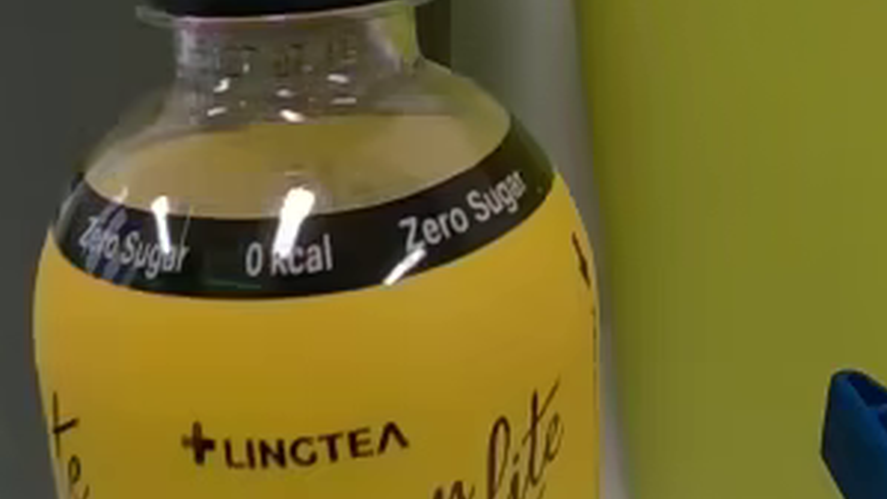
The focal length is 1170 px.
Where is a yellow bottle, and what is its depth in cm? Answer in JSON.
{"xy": [321, 384], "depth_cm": 10.5}
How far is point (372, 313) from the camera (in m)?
0.11
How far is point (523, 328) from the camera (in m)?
0.11
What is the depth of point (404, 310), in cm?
10.7
